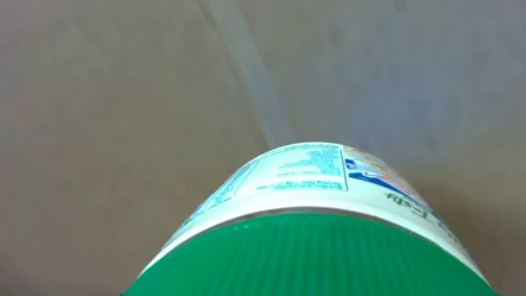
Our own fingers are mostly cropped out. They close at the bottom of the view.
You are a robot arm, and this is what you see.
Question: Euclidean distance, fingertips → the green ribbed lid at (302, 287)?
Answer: 4.1 centimeters

